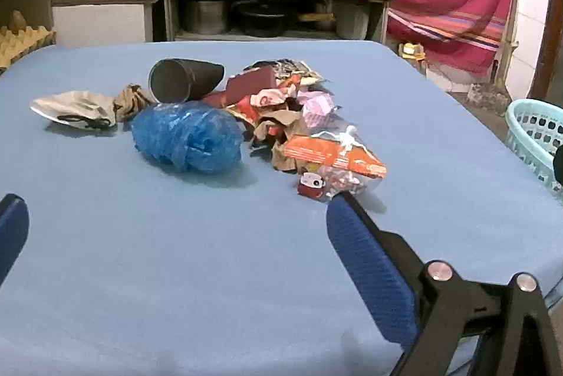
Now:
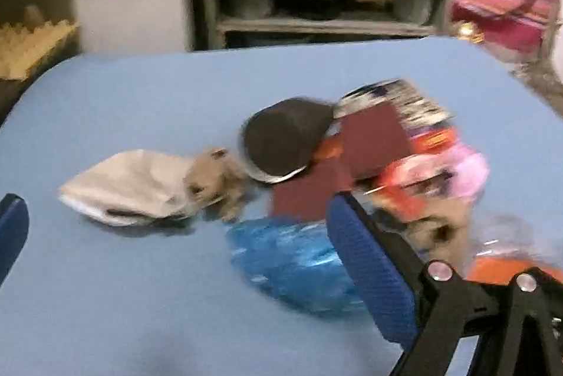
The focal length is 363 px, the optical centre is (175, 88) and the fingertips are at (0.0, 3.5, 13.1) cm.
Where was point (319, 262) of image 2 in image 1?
[174, 121]
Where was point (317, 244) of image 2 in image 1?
[173, 114]
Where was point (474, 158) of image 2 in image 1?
[324, 98]
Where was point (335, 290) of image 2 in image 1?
[181, 143]
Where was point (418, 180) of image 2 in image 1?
[270, 104]
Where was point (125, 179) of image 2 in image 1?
[74, 102]
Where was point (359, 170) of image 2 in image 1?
[230, 101]
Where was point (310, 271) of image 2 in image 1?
[167, 128]
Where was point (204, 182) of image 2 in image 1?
[123, 103]
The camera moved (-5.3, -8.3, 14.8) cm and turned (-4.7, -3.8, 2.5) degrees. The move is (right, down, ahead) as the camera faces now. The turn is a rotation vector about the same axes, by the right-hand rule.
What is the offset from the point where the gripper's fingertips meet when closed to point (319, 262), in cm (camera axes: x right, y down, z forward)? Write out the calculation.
In image 1: (174, 121)
Lens distortion: too large to triangulate
Depth ≈ 15.5 cm
Right of the camera ≈ 7.2 cm
Down from the camera ≈ 8.6 cm
Offset = (right, down, depth) - fingertips = (7.2, 8.6, 15.5) - (0.0, 3.5, 13.1) = (7.2, 5.1, 2.4) cm
Between the fingers? no
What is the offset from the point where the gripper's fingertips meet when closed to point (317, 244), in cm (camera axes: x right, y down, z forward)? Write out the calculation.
In image 1: (173, 114)
Lens distortion: too large to triangulate
Depth ≈ 16.1 cm
Right of the camera ≈ 7.2 cm
Down from the camera ≈ 7.9 cm
Offset = (right, down, depth) - fingertips = (7.2, 7.9, 16.1) - (0.0, 3.5, 13.1) = (7.2, 4.4, 3.0) cm
Between the fingers? no
